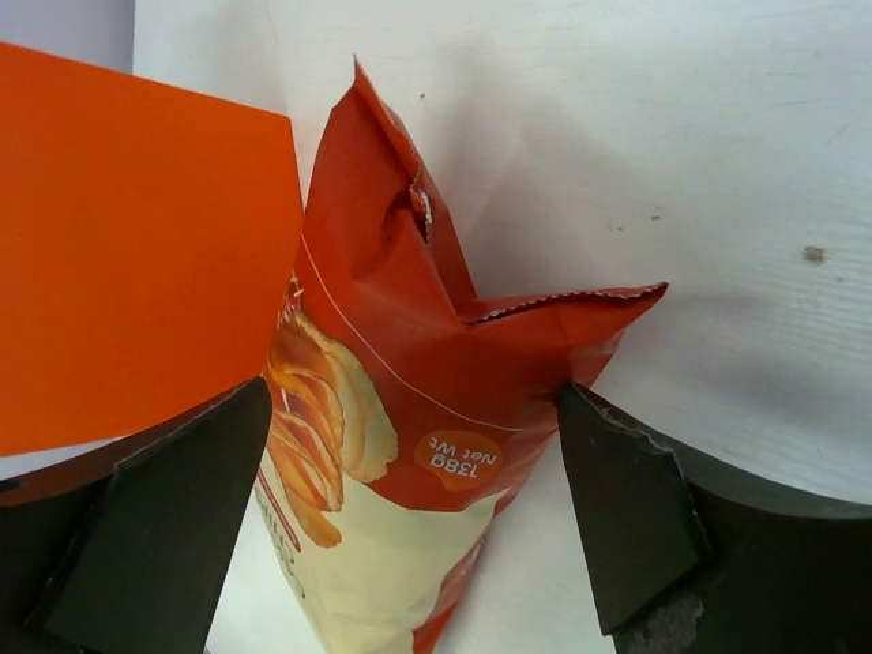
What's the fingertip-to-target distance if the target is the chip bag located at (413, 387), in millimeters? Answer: 4
